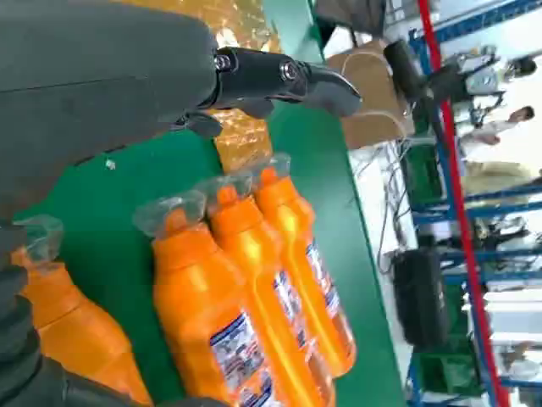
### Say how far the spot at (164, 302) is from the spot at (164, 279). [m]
About 0.018 metres.

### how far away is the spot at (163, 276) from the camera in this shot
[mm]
The camera is 287 millimetres from the spot at (163, 276).

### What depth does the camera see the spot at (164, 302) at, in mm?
The depth is 284 millimetres.

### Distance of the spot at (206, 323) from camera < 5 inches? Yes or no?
no

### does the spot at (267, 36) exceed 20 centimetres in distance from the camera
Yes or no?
yes

